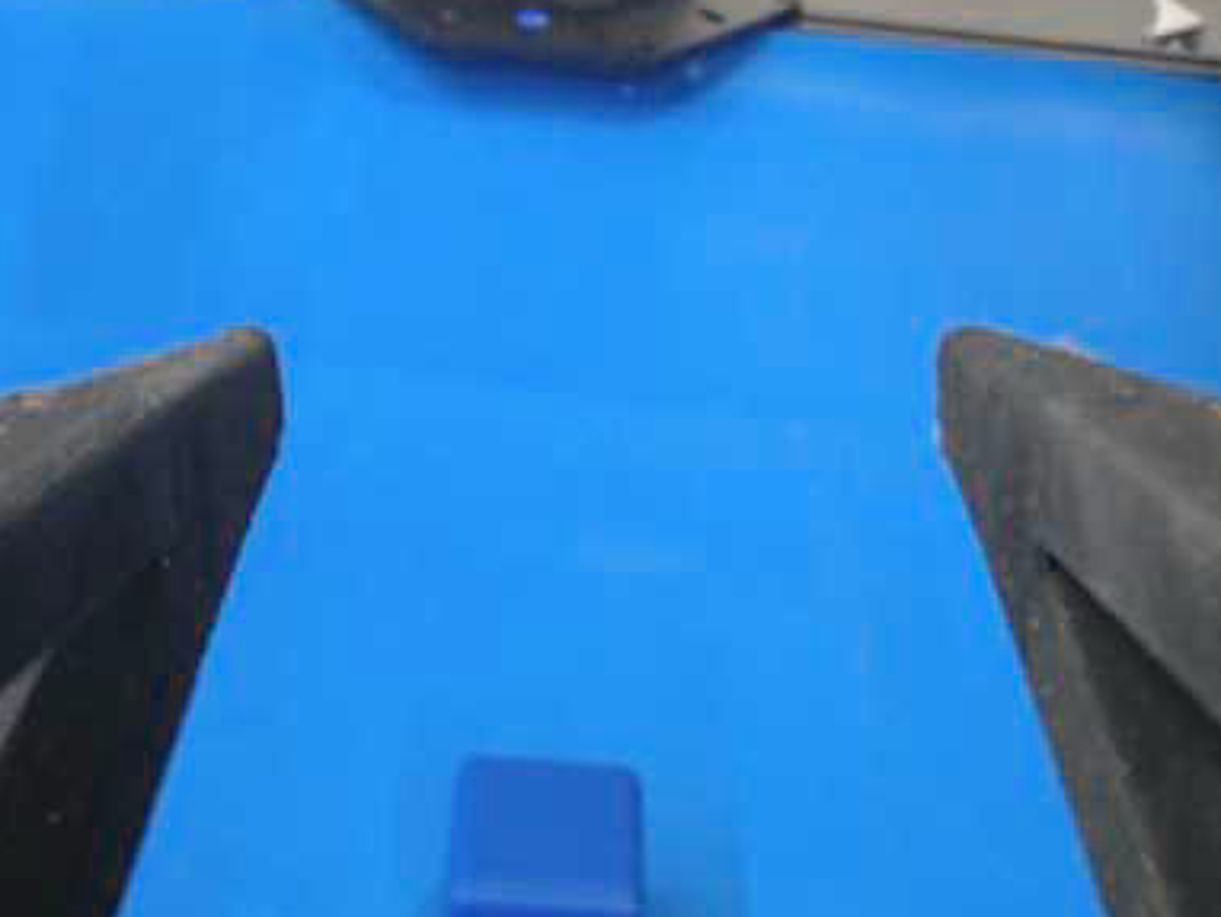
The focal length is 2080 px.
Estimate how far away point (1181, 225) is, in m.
0.738
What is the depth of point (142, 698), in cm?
13.3
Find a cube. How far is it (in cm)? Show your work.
Position in the image: (541, 861)
Edges: (449, 864), (640, 864)
Size in the image = 640 − 449 = 191 px
Actual size ≈ 3.9 cm
Depth = focal length × actual size ÷ size in the image = 2080 × 3.9 ÷ 191 = 42.5 cm
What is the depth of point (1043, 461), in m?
0.138
